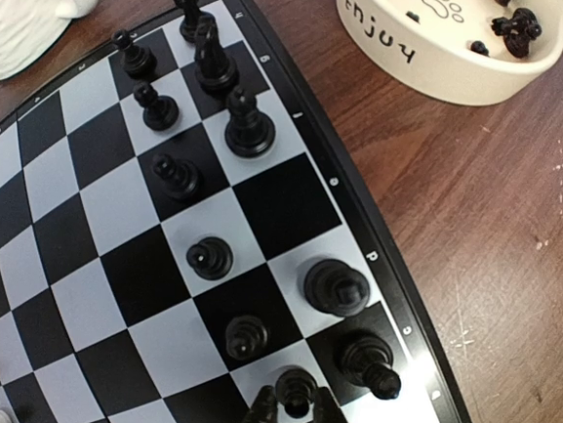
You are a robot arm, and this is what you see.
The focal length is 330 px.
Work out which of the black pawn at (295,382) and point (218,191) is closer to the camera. black pawn at (295,382)
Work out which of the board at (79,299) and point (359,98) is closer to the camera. board at (79,299)
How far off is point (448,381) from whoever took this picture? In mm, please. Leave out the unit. 109
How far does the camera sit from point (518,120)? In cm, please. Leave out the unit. 14.3
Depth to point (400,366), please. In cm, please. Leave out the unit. 11.0
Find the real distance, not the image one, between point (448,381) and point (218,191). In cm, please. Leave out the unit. 12.0
